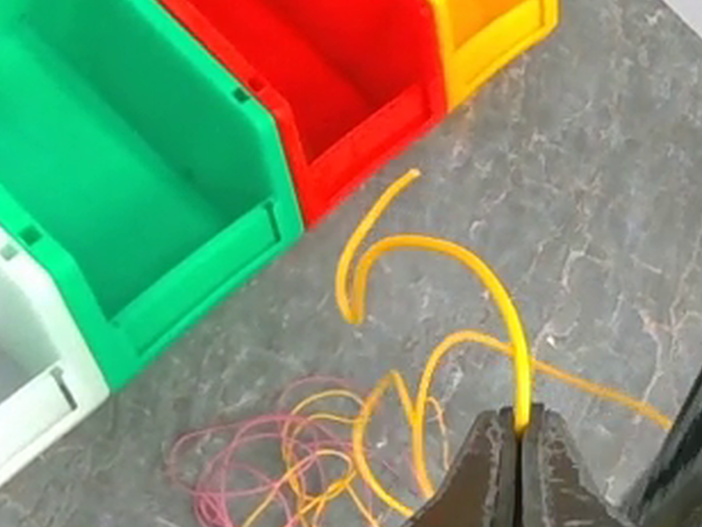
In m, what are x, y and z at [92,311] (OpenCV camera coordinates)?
(-0.098, 0.019, 0.406)

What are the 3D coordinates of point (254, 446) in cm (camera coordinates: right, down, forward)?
(-4.3, 8.5, 46.8)

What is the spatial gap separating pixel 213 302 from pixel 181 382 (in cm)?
4.3

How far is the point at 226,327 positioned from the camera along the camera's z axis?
0.488 metres

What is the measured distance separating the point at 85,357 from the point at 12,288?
0.040m

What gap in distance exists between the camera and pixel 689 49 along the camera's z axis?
0.703 metres

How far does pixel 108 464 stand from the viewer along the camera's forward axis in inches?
17.46

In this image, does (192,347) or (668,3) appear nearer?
(192,347)

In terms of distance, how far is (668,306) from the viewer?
1.935 feet

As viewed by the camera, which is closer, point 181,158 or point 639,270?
point 181,158

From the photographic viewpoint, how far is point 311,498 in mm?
462

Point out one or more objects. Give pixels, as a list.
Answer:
- yellow cable [429, 249]

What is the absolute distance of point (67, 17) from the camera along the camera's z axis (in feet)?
1.616

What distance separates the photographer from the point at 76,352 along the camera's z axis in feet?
1.336

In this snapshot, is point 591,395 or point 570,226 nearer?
point 591,395

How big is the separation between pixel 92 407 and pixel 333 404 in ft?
0.389

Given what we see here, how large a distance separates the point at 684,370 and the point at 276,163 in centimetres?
28.1

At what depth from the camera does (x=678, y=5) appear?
717 mm
